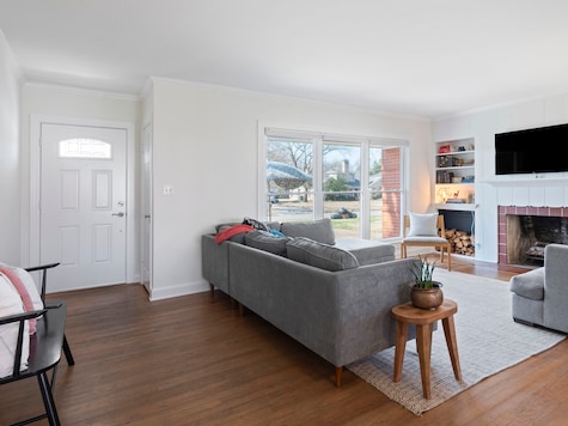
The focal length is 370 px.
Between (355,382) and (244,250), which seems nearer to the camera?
(355,382)

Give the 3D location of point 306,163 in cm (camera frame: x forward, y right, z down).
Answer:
(513, 33, -70)

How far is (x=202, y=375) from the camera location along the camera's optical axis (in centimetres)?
244

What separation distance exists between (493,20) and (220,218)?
3324 mm

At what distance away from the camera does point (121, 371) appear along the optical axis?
254 cm

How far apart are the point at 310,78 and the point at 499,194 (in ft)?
11.2

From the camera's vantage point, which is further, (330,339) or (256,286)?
(256,286)

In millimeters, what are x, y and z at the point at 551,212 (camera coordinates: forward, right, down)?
(4751, 3607, -10)

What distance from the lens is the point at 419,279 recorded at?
229 centimetres

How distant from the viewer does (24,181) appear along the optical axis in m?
4.27

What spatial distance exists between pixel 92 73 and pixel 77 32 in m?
1.02

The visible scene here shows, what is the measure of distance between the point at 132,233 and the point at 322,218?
2505mm

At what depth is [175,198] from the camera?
13.7 ft

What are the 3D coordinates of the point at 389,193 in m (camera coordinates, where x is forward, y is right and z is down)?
(6.01, 1.75, -0.33)

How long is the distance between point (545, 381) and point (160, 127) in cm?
397

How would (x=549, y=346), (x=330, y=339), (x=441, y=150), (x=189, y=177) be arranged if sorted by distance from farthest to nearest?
(x=441, y=150) > (x=189, y=177) > (x=549, y=346) > (x=330, y=339)

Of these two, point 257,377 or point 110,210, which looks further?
point 110,210

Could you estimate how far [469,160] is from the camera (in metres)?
5.94

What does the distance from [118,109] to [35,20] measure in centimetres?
194

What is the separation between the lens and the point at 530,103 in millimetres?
4877

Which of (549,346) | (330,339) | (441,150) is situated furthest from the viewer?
(441,150)

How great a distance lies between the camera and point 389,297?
228 centimetres

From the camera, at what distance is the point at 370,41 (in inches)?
119
